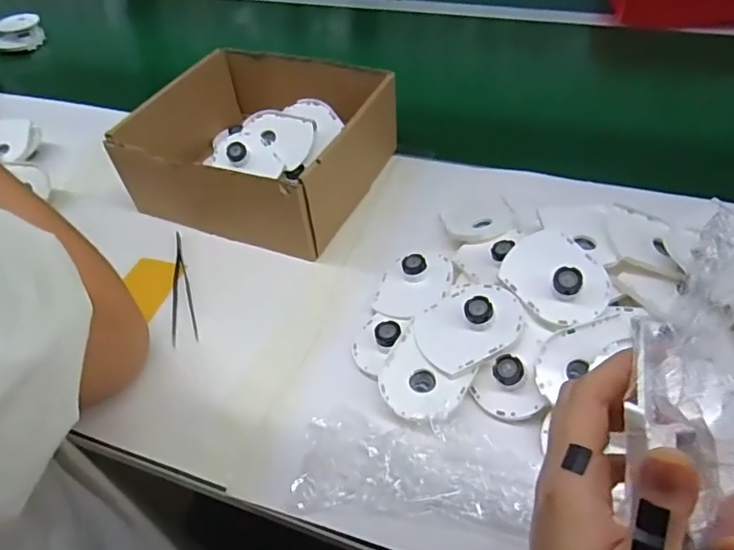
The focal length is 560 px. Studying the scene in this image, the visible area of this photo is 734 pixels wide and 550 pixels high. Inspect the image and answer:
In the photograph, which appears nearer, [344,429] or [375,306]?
[344,429]

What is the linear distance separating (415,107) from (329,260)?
2.085 meters

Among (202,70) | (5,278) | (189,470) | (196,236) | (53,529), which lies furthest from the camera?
(202,70)

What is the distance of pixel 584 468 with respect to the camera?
0.196 metres

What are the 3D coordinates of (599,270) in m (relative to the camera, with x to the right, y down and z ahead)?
(0.165, -0.003, 0.398)

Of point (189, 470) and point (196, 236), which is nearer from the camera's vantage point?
point (189, 470)

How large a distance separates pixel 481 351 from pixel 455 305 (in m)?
0.042

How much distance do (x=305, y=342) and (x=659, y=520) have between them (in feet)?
0.999

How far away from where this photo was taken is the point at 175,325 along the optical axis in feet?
1.488

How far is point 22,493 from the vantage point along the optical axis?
0.283 m

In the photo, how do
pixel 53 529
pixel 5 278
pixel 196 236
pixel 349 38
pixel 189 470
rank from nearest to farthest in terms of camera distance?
pixel 5 278, pixel 189 470, pixel 53 529, pixel 196 236, pixel 349 38

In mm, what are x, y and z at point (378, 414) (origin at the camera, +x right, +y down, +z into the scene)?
(7, 93, 374)

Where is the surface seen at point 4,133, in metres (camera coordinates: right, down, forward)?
(-0.406, -0.159, 0.627)

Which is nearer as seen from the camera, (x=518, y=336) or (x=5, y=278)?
(x=5, y=278)

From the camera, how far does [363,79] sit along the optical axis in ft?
1.832

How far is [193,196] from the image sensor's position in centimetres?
50.5

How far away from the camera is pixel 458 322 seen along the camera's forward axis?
0.396 m

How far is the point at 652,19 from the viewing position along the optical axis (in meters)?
0.926

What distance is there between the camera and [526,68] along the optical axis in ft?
5.926

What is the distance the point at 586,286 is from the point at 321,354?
0.199m

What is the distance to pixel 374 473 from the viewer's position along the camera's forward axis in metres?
0.349

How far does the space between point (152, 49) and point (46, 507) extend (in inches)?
104.34
